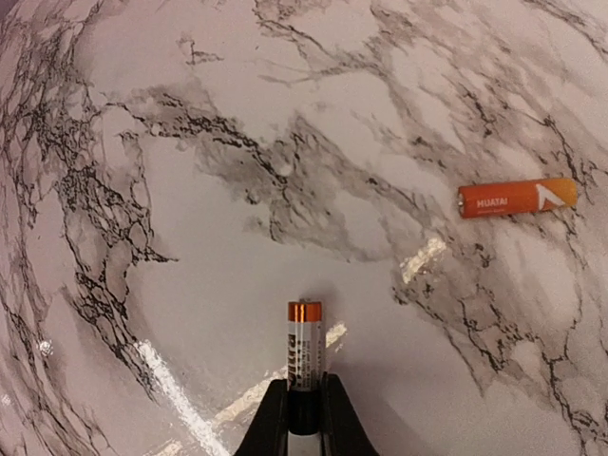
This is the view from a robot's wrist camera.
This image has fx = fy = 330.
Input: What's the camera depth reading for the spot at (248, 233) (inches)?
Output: 4.5
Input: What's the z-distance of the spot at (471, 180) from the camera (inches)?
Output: 3.9
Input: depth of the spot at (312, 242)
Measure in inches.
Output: 4.2
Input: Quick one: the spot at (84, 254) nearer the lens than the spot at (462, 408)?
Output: No.
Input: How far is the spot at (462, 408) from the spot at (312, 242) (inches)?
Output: 3.0
